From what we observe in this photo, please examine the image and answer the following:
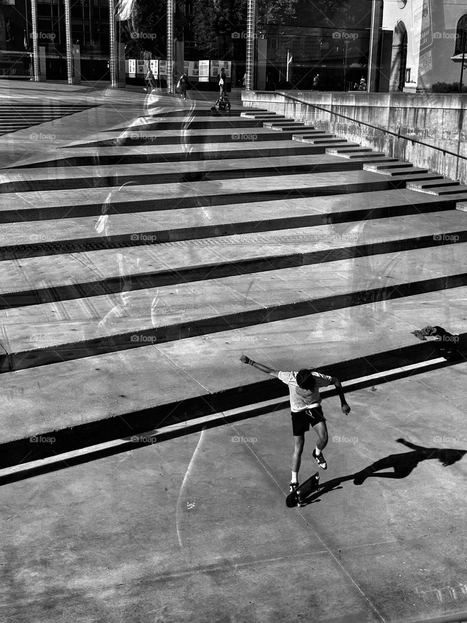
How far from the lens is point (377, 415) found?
8.18m

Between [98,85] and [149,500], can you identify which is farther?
[98,85]

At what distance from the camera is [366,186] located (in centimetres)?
1800

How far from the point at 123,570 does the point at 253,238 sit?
9180 millimetres

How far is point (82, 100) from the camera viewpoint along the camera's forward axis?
29.9m

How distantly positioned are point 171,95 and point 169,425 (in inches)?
1078

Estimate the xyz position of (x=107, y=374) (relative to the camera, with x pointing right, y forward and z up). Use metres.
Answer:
(-1.61, 8.61, -0.80)

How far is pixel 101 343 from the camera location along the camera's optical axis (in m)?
9.24

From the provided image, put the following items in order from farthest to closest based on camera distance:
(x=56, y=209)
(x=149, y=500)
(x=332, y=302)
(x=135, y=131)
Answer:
(x=135, y=131)
(x=56, y=209)
(x=332, y=302)
(x=149, y=500)

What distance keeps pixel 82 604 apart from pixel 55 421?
2.69 metres

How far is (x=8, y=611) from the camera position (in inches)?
193

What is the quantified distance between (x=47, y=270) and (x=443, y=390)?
21.6 feet

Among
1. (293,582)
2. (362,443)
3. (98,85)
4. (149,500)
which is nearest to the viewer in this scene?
(293,582)

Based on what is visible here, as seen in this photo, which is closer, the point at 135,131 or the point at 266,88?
the point at 135,131

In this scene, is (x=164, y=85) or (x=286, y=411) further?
(x=164, y=85)

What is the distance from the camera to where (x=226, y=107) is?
24395mm

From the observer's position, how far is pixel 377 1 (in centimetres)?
3019

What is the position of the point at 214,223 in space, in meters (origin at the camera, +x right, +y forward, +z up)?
(-0.39, 13.95, 1.81)

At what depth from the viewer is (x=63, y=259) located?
11.9 metres

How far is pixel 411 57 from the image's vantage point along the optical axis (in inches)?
1554

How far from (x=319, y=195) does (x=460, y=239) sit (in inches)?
145

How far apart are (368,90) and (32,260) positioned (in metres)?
21.5

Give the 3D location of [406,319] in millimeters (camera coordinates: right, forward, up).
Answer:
(2788, 10840, -126)
